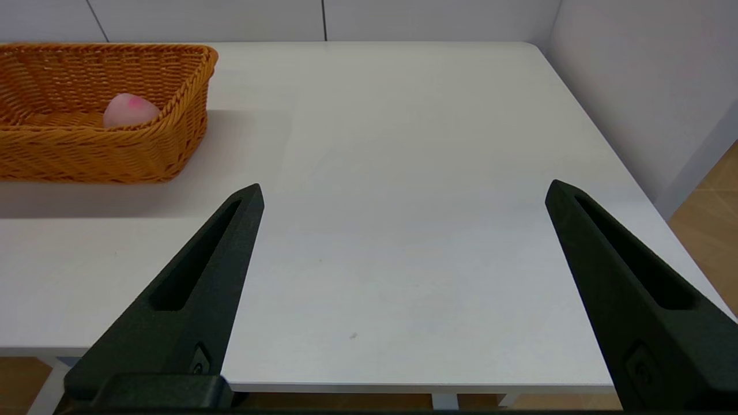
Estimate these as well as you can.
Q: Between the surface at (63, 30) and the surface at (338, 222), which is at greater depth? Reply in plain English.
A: The surface at (63, 30) is further away.
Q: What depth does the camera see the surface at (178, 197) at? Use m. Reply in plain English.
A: Depth: 0.376 m.
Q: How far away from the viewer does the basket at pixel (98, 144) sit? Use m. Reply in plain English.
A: Somewhere near 0.329 m.
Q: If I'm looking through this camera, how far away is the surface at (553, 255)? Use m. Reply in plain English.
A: Roughly 0.321 m from the viewpoint.
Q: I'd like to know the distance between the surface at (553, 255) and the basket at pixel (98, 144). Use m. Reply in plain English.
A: Roughly 0.412 m.
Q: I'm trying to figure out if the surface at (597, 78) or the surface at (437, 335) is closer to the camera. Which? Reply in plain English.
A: The closer one is the surface at (437, 335).
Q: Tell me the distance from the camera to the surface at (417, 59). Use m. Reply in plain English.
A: It's roughly 0.606 m from the lens.
